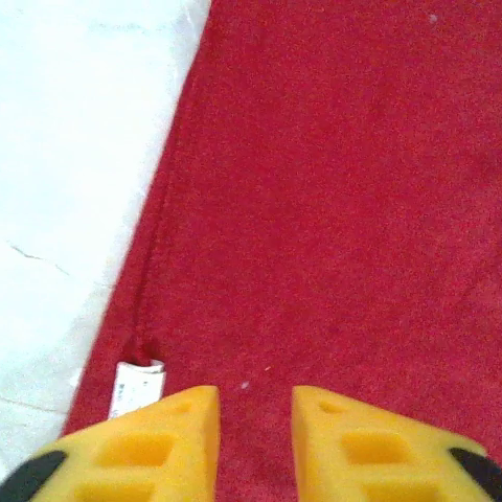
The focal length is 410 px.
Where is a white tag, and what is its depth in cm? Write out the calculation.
Pixel: (138, 384)
Opposite edges: (114, 386), (161, 393)
Apparent size = √((161 - 114)² + (393 - 386)²) = 48 px
Real size ≈ 1.6 cm
Distance from the camera = focal length × real size / apparent size = 410 × 1.6 / 48 = 13.7 cm
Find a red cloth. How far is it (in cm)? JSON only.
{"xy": [364, 229], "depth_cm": 14.2}
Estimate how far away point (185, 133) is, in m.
0.14
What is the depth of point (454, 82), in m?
0.14
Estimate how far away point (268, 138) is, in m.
0.14
